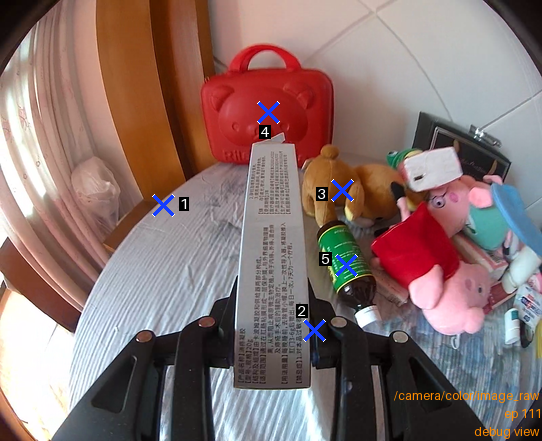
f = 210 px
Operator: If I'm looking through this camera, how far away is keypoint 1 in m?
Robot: Around 0.413 m
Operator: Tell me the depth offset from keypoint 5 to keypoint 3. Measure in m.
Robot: Around 0.037 m
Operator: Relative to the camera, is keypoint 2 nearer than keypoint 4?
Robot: Yes
